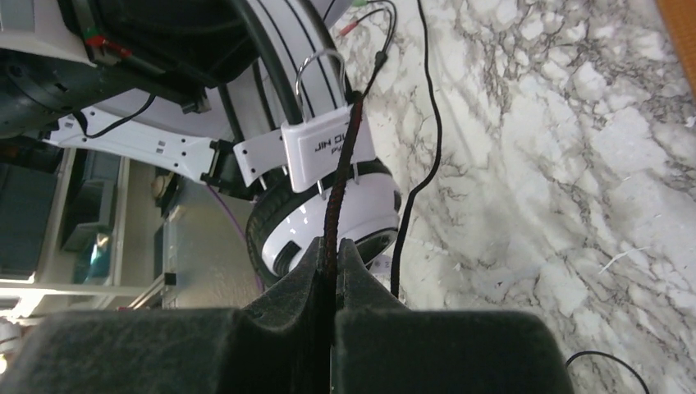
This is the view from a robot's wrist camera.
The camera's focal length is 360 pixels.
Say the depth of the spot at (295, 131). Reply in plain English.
Its depth is about 16.3 centimeters.
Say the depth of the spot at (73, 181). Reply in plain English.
Its depth is about 204.0 centimeters.
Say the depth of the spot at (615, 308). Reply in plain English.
Its depth is about 27.7 centimeters.
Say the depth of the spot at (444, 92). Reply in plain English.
Its depth is about 43.5 centimeters.
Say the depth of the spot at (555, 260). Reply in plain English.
Its depth is about 31.3 centimeters.
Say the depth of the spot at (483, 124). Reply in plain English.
Its depth is about 38.9 centimeters.
